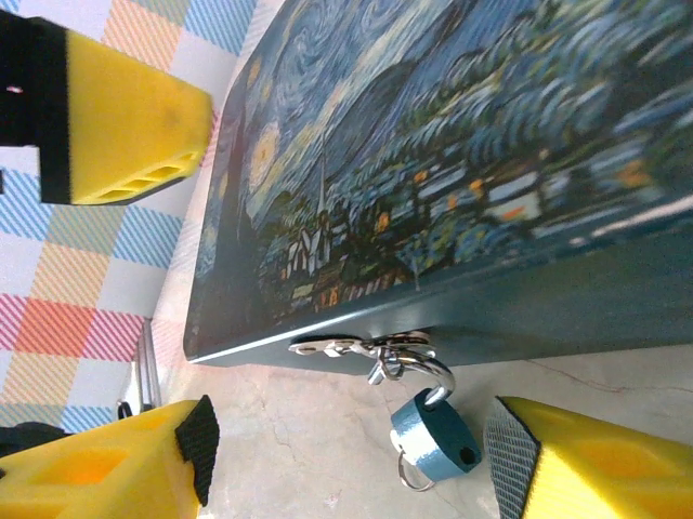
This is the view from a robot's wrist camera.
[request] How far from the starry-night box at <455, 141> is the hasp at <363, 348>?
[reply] About 51 millimetres.
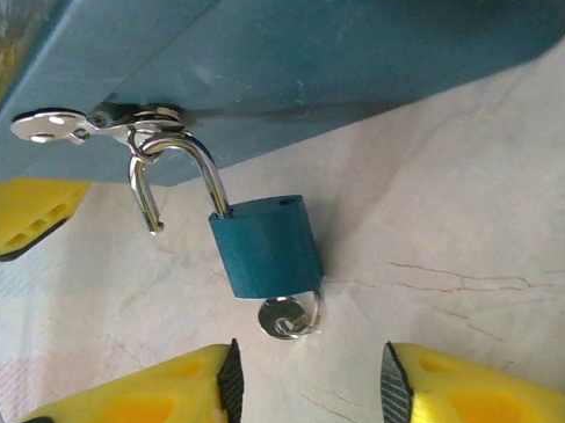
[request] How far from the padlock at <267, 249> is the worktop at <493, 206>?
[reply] About 53 millimetres.
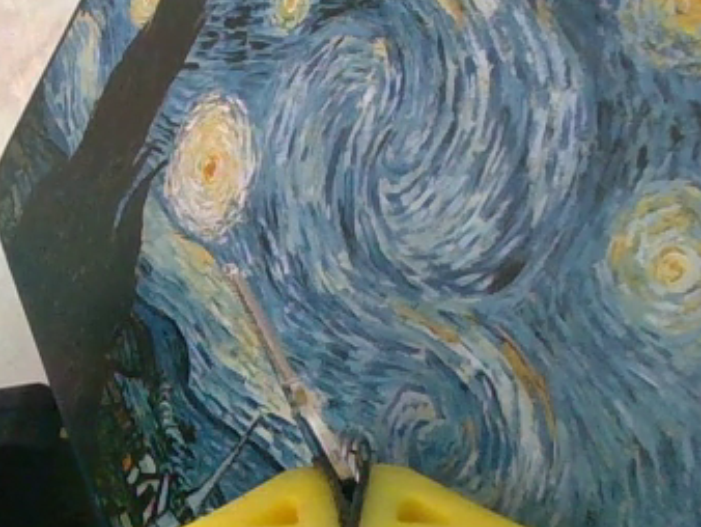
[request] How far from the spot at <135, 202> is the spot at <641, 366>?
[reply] About 96 millimetres.
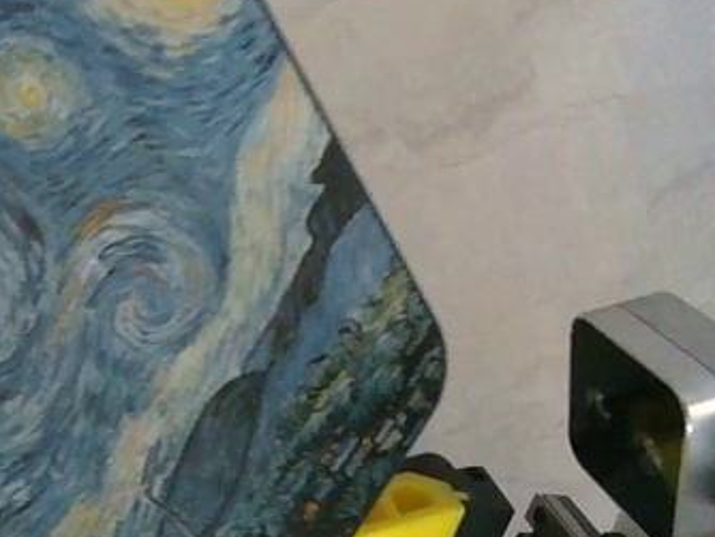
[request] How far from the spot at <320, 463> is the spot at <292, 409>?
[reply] About 13 millimetres.
